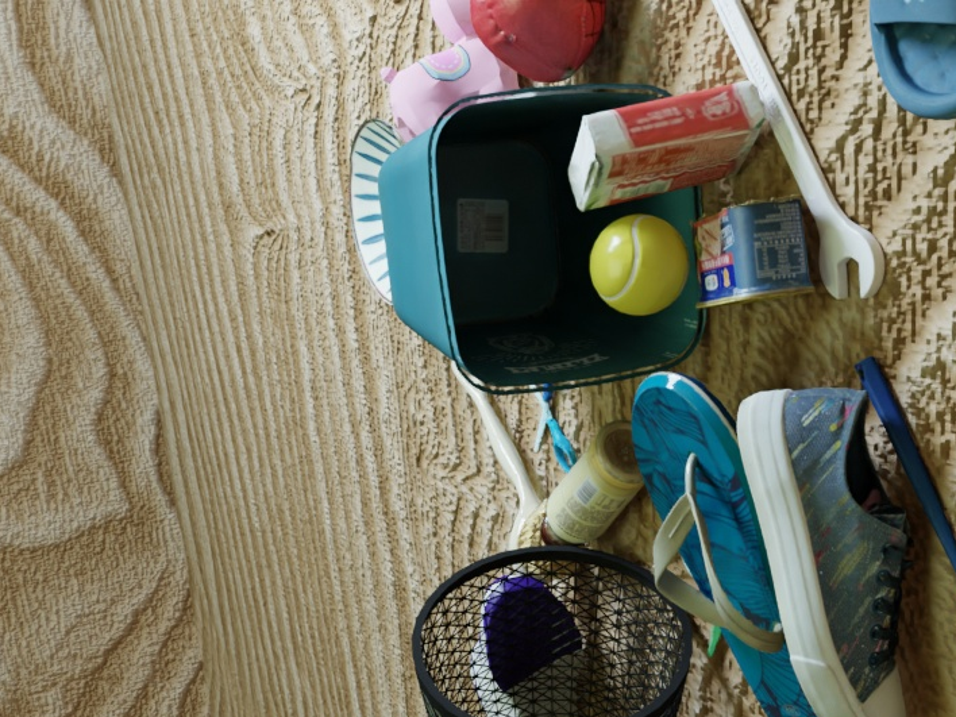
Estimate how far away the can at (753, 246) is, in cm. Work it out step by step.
Edge pixels: (697, 258), (810, 245)
Actual size across the view ≈ 7.1 cm
Apparent size = sqrt((810 - 697)^2 + (258 - 245)^2) = 114 px
Focal length ≈ 1240 px
Depth = focal length * actual size / apparent size = 1240 * 7.1 / 114 = 77.2 cm
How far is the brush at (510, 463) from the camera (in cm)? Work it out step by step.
Edge pixels: (455, 365), (513, 550)
Actual size across the view ≈ 18.3 cm
Apparent size = sqrt((513 - 455)^2 + (550 - 365)^2) = 194 px
Depth = focal length * actual size / apparent size = 1240 * 18.3 / 194 = 117.0 cm
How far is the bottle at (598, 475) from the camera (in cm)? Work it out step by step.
Edge pixels: (630, 423), (542, 538)
Actual size across the view ≈ 12.0 cm
Apparent size = sqrt((630 - 542)^2 + (538 - 423)^2) = 145 px
Depth = focal length * actual size / apparent size = 1240 * 12.0 / 145 = 102.6 cm
